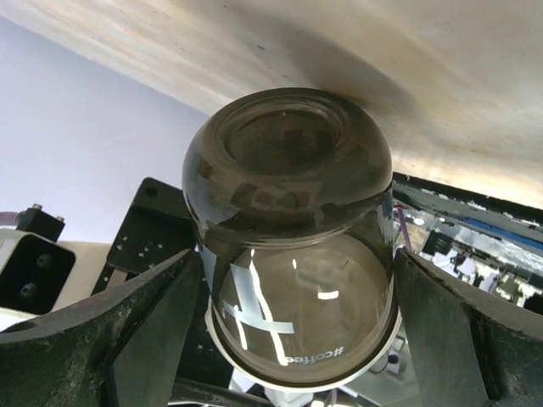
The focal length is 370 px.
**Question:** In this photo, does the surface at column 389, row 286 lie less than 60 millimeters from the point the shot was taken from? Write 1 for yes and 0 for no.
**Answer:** 0

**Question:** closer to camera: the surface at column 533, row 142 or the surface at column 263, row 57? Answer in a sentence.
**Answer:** Pretty sure it's the surface at column 533, row 142.

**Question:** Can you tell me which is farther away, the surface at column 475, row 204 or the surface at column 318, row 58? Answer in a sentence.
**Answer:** The surface at column 475, row 204, it's more distant.

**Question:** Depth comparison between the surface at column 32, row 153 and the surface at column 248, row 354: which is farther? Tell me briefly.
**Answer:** the surface at column 32, row 153

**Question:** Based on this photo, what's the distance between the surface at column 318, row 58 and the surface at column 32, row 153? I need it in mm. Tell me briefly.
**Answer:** Estimated: 664 millimeters.

